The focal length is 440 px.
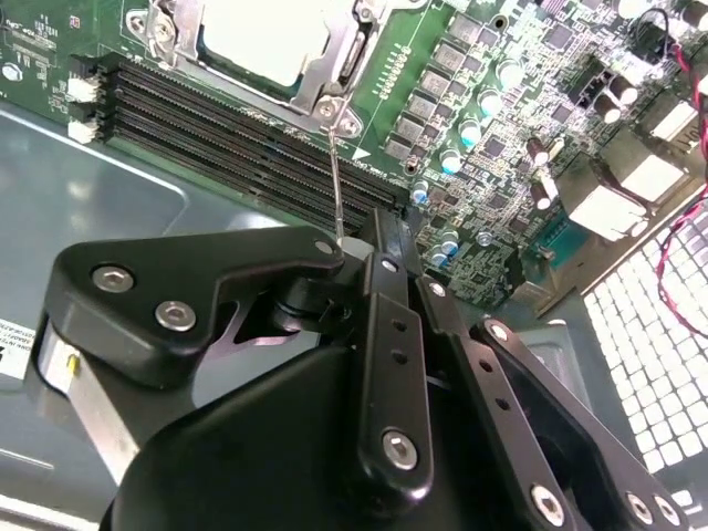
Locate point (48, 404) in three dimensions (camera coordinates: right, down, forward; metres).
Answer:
(-0.057, 0.027, 0.081)

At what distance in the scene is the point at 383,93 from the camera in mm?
180

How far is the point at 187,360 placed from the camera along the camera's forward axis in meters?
0.071

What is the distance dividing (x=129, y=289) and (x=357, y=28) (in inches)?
5.24

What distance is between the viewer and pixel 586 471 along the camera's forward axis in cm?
8.9

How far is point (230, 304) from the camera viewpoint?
9.7 cm

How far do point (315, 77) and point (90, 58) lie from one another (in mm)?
91

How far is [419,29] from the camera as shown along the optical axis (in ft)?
0.536

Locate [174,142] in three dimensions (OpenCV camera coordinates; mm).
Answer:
(-84, -56, 205)

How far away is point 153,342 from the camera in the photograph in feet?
0.220

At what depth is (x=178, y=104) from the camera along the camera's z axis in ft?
0.633

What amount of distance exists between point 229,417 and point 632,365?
143 mm

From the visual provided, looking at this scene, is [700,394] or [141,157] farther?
[141,157]

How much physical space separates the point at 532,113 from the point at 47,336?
0.584 feet

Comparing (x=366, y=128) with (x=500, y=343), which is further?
(x=366, y=128)

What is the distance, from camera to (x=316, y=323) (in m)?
0.114

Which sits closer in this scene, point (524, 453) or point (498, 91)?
point (524, 453)

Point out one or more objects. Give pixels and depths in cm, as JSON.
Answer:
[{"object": "cpu", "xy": [267, 33], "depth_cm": 16.4}, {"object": "green board", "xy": [498, 133], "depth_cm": 18.5}]
